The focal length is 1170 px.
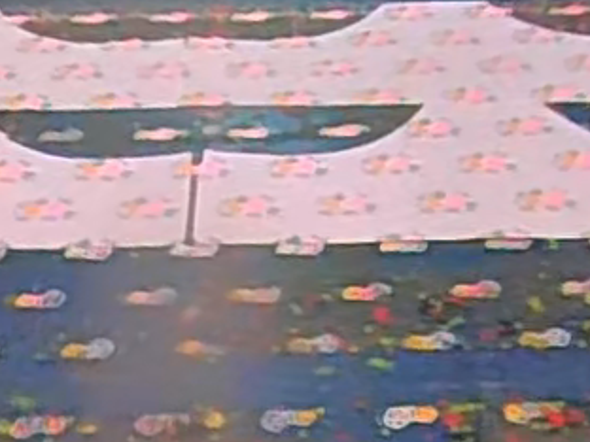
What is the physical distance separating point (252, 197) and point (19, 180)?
186mm

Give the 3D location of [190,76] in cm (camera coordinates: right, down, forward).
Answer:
(-9.3, -12.8, 104.9)

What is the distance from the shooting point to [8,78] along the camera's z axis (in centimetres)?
105.4

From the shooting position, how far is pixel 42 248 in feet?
2.83

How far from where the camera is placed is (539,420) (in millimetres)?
718

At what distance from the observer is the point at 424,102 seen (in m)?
1.00

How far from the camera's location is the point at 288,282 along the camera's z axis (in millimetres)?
826

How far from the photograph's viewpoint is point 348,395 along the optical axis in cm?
73.4

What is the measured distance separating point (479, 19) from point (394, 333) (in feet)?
1.44

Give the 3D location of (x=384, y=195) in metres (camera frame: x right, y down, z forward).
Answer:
(0.070, -0.019, 0.906)

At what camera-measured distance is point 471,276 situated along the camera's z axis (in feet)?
2.71

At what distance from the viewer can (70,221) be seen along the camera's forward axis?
0.89m

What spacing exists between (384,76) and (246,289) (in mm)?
301

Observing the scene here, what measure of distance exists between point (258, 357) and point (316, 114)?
0.30 metres

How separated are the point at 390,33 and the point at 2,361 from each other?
20.06 inches

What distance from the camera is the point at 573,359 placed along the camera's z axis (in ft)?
2.48

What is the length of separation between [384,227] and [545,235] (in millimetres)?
119

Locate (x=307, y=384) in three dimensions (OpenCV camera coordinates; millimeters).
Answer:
(8, 104, 744)
